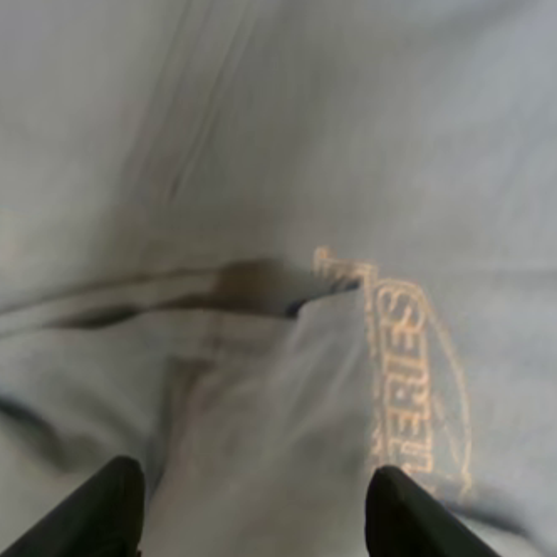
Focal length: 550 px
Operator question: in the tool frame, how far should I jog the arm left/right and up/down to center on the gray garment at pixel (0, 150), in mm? It's 77mm left and 39mm up.
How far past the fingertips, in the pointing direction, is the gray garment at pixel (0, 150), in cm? It's 9.5cm.
